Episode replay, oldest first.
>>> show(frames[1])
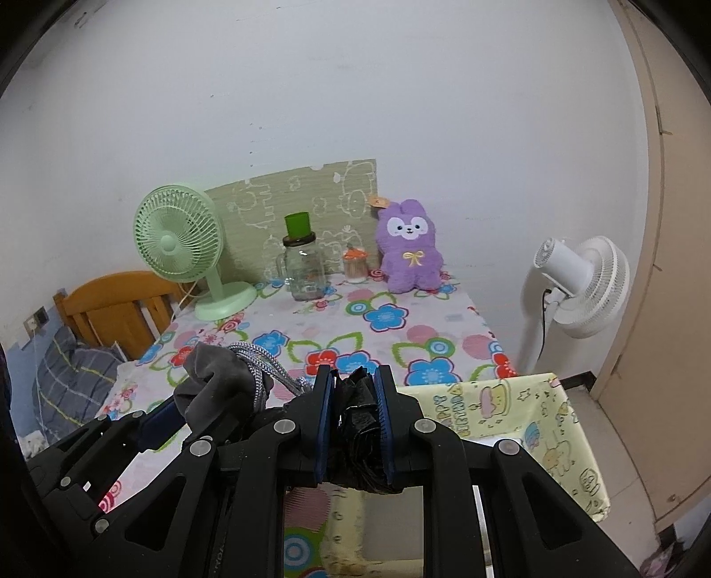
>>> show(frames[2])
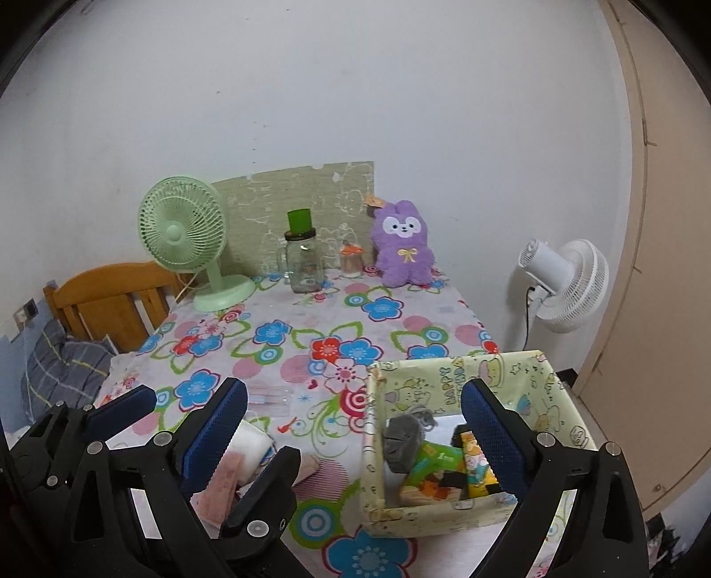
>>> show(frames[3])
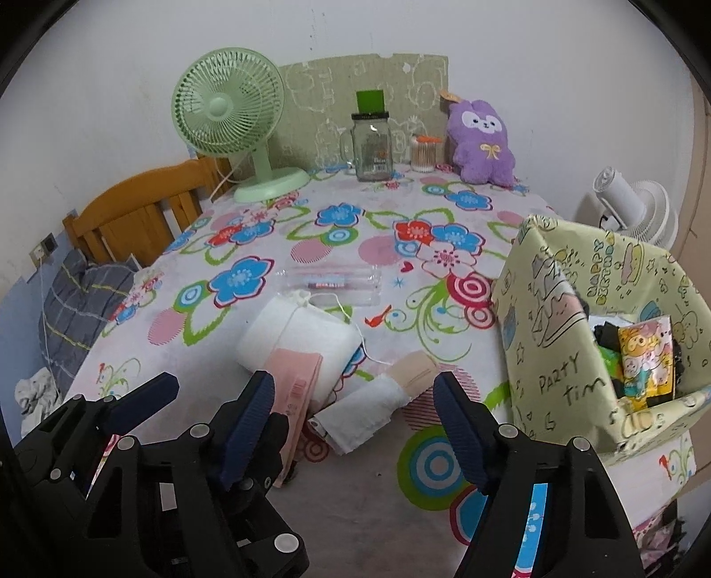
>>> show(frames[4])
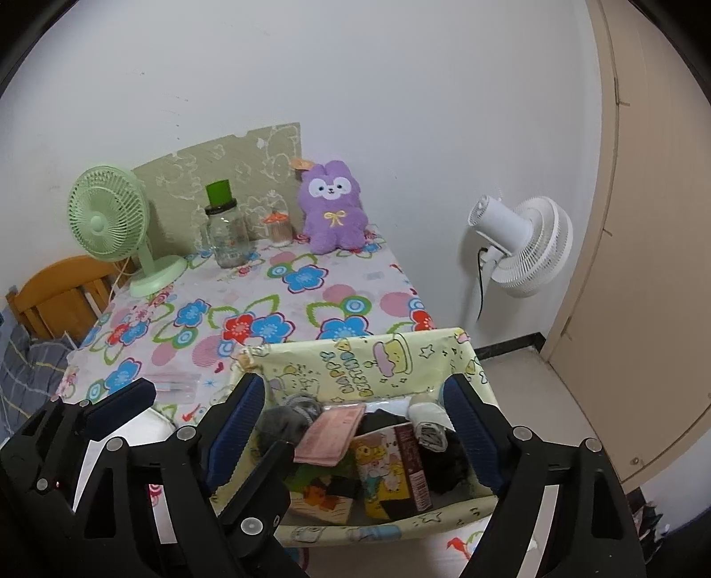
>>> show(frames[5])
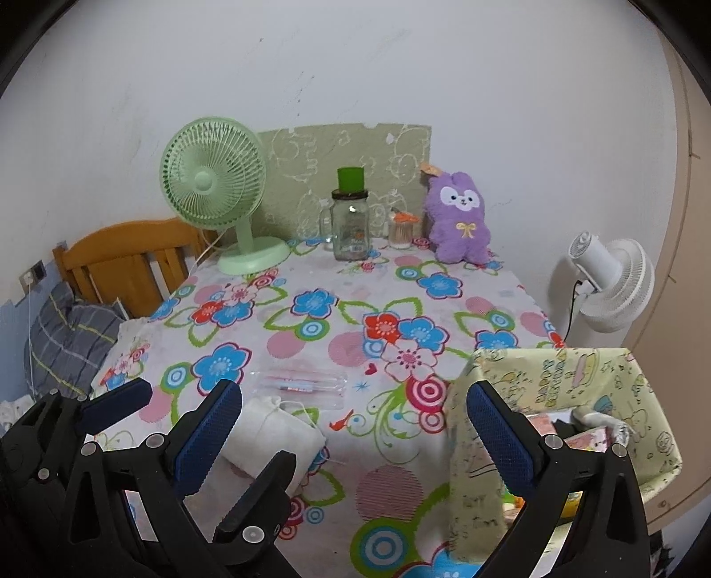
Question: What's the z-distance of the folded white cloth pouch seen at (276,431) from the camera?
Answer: 219 millimetres

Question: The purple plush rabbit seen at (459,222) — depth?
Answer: 505 millimetres

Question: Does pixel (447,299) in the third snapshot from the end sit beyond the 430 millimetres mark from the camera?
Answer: no

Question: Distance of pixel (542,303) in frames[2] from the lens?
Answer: 650 millimetres

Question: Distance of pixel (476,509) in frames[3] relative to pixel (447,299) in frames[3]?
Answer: 182 millimetres

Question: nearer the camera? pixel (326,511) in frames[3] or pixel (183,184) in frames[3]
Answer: pixel (326,511) in frames[3]

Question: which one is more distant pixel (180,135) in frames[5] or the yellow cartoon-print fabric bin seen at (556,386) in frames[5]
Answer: pixel (180,135) in frames[5]

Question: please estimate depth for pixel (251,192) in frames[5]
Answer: 422 millimetres

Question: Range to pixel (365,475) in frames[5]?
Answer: 207 millimetres

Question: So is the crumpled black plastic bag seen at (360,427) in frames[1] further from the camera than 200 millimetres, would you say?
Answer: no

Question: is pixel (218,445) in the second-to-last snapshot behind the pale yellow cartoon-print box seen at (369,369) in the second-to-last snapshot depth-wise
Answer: no

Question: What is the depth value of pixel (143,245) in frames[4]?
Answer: 492 millimetres

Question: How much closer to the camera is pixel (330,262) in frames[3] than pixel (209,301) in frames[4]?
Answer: 151 millimetres

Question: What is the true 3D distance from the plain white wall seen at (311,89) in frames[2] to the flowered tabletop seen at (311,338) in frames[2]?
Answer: 586 millimetres

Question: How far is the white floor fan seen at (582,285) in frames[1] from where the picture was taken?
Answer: 505 millimetres

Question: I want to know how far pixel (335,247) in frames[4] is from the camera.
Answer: 565 millimetres

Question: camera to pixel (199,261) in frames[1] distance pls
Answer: 481 millimetres

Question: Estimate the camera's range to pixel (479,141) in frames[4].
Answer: 591 millimetres

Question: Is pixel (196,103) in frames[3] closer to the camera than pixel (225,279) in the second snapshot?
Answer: yes

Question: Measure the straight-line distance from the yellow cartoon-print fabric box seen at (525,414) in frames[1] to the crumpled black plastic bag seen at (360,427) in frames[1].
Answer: 215 millimetres

